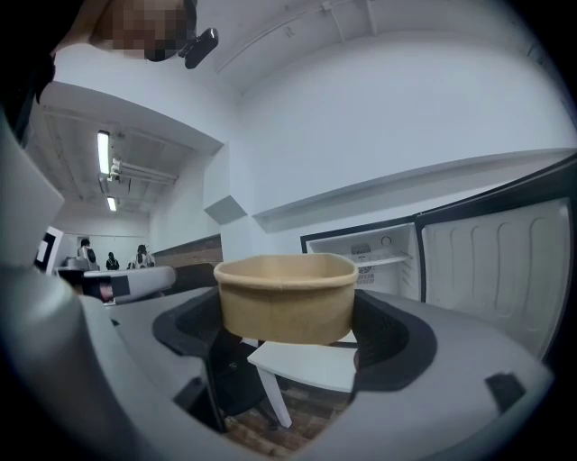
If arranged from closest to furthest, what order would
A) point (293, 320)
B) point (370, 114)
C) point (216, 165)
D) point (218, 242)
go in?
1. point (293, 320)
2. point (370, 114)
3. point (216, 165)
4. point (218, 242)

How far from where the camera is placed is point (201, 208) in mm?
1562

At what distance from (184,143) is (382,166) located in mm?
1456

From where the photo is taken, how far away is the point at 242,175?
103.0cm

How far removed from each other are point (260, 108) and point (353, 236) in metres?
1.452

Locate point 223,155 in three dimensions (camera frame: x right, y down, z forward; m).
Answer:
(-0.556, -0.608, 1.003)

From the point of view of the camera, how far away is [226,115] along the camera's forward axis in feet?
3.477

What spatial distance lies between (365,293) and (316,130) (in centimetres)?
101.4

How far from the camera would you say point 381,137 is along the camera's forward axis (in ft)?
1.974

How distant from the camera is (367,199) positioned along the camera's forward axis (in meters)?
0.786

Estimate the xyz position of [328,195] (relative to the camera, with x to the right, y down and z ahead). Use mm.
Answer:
(251, -202, 836)

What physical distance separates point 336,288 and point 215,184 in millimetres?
1216

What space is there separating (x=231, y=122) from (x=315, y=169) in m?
1.066

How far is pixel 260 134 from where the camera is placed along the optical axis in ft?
3.424

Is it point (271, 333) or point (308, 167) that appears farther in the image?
point (308, 167)

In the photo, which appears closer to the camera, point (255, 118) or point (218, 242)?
point (255, 118)

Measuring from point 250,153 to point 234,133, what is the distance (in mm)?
352

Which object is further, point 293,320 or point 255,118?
point 255,118

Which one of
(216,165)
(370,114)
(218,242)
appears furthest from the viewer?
(218,242)

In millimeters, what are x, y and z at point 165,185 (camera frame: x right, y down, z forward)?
(-3137, -1076, 2663)

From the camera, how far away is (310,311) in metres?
0.060

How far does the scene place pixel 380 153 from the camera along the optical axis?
61.0 cm

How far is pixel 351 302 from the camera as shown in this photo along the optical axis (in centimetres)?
6.8
